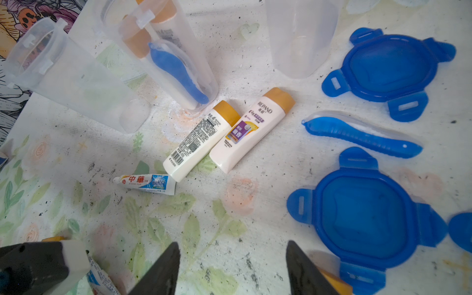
I need to know whether the white bottle located at 266,113 is less than 8 centimeters from the hand's fingertips. Answer yes or no.
Answer:
no
